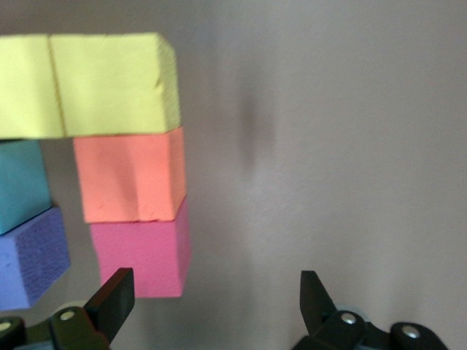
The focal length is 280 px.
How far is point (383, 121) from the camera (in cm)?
23.4
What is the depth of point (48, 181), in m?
0.239
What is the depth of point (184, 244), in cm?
23.4
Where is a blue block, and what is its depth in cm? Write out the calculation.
Position in the image: (34, 258)
Edges: (35, 216), (35, 302)
Span in pixels = 302 - 216 = 86 px
True span ≈ 6.4 cm
Depth = focal length × true span / span in pixels = 280 × 6.4 / 86 = 20.8 cm
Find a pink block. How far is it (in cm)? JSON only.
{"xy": [155, 248], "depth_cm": 19.8}
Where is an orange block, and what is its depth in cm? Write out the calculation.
Position in the image: (132, 174)
Edges: (128, 136), (136, 220)
Span in pixels = √((136 - 128)² + (220 - 136)²) = 84 px
True span ≈ 5.6 cm
Depth = focal length × true span / span in pixels = 280 × 5.6 / 84 = 18.7 cm
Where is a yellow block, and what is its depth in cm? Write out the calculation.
Position in the image: (30, 111)
Edges: (30, 35), (32, 138)
Span in pixels = √((32 - 30)² + (138 - 35)²) = 103 px
True span ≈ 5.9 cm
Depth = focal length × true span / span in pixels = 280 × 5.9 / 103 = 16.0 cm
